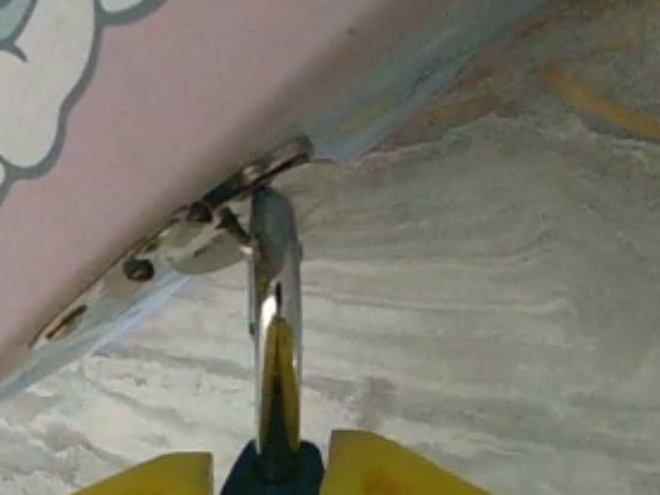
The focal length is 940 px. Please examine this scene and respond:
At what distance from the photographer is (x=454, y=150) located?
0.133 m

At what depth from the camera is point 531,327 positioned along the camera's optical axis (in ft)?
0.447

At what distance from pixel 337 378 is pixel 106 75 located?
100 millimetres

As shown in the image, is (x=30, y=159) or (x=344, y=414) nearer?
(x=30, y=159)

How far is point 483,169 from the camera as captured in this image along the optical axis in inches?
5.20

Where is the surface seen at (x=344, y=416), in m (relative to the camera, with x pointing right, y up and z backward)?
(0.002, -0.028, -0.159)

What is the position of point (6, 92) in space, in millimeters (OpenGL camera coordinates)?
(-25, 12, -70)

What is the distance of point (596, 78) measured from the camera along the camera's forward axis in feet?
0.394

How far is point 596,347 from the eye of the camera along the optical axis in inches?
5.21

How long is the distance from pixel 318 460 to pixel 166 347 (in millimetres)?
92

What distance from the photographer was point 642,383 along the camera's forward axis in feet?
0.429

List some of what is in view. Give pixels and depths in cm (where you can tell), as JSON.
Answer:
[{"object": "shackle", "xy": [272, 289], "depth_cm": 8.9}, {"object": "small metal hasp", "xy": [198, 227]}]

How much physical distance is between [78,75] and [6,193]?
0.014m

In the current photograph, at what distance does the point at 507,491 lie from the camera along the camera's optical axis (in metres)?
0.147

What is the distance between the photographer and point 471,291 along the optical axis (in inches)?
5.48

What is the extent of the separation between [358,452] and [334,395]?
68 mm

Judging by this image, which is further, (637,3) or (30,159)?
(637,3)

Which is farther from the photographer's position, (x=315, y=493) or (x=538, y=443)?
(x=538, y=443)
